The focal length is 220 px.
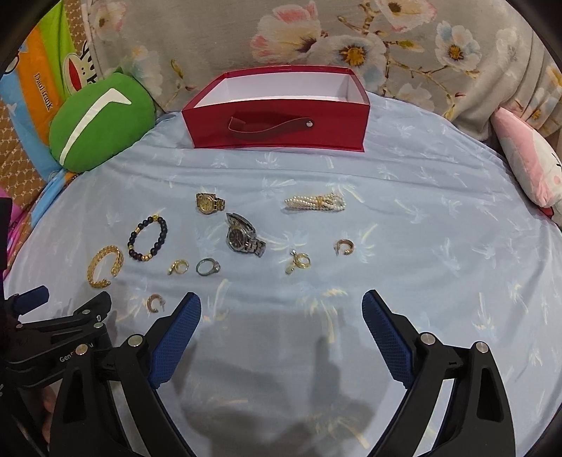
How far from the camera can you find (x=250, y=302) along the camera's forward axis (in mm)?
174

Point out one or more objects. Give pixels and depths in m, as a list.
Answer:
- open red cardboard box [278,130]: 0.318 m

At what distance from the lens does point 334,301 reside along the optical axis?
0.564ft

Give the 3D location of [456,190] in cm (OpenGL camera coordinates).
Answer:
(29.4, 7.9, -27.6)

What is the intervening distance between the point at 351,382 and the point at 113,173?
54.3 centimetres

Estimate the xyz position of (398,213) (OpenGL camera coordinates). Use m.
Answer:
(0.141, 0.028, -0.240)

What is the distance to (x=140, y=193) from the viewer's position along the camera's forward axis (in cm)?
29.2

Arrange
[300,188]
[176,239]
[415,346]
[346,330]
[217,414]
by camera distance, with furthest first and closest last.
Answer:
[300,188] → [176,239] → [346,330] → [217,414] → [415,346]

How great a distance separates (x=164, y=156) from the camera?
36.7 centimetres

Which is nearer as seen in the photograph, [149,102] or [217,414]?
[217,414]

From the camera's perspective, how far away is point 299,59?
0.422 metres

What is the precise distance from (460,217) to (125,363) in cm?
36.7

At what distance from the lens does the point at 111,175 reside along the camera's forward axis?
355 mm

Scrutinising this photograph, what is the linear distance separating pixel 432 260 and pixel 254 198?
21.9 cm

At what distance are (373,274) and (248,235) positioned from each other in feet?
0.407

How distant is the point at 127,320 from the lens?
159 millimetres

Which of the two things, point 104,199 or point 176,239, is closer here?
point 176,239

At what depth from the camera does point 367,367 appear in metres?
0.133
